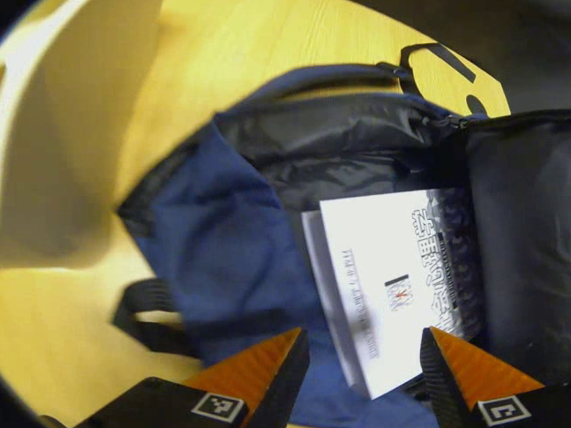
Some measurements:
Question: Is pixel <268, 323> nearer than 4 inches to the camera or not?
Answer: no

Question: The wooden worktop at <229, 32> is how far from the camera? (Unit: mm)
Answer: 223 millimeters

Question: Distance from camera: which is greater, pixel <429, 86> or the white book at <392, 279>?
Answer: pixel <429, 86>

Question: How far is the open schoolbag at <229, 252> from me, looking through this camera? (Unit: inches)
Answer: 6.7 inches

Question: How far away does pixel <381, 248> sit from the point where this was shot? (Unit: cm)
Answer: 16.8 centimeters

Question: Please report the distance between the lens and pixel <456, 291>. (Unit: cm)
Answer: 18.0 centimeters

